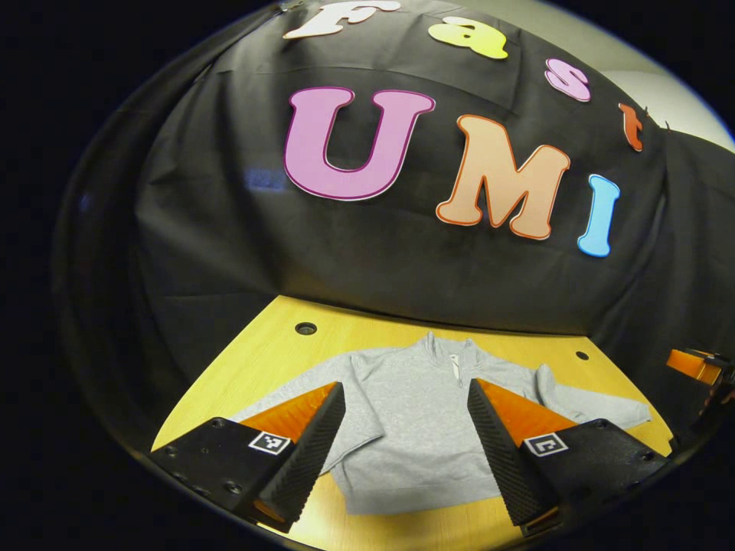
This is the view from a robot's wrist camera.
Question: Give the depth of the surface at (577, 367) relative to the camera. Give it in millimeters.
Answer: About 453 millimeters

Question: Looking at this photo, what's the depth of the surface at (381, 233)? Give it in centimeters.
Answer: About 53.6 centimeters

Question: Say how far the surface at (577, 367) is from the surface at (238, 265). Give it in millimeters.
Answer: About 998 millimeters

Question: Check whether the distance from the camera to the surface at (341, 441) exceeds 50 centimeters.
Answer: No

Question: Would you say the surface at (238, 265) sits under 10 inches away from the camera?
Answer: No

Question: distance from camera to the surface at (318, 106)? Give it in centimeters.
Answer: About 40.1 centimeters

